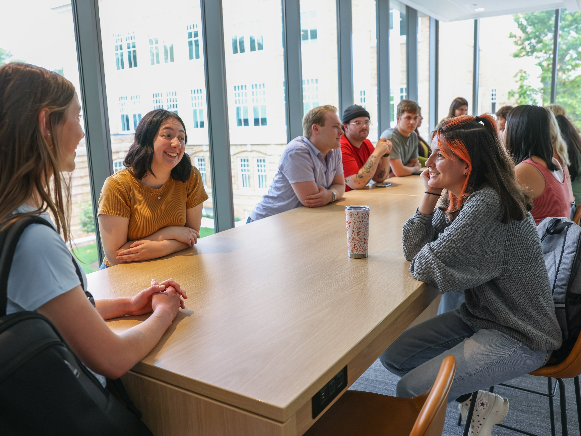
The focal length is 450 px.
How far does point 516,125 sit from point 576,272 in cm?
105

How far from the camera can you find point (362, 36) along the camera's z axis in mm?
5437

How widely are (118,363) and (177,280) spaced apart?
555 millimetres

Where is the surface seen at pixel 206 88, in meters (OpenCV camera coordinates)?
(-0.64, -0.98, 3.44)

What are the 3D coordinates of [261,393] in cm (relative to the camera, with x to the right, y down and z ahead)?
(-5, 31, 80)

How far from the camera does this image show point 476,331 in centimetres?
149

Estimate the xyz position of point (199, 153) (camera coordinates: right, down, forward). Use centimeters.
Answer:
(-71, -51, 354)

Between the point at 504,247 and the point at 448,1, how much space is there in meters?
6.02

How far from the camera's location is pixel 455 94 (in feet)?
26.6

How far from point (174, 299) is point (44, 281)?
1.36 ft

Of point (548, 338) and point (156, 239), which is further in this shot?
point (156, 239)

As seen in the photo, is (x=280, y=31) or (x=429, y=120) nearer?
(x=280, y=31)

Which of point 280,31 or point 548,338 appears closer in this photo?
point 548,338

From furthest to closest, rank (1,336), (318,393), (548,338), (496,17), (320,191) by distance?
1. (496,17)
2. (320,191)
3. (548,338)
4. (318,393)
5. (1,336)

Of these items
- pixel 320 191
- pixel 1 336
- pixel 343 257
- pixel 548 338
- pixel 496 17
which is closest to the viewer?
pixel 1 336

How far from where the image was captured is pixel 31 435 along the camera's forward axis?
0.73 metres

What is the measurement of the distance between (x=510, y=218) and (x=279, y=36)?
336 cm

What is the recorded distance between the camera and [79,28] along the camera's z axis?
2.53m

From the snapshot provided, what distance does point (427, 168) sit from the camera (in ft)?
5.46

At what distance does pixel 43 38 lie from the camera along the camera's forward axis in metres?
2.35

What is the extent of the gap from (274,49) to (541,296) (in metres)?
3.36

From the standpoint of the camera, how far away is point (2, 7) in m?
2.17

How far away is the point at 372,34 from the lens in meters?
5.73
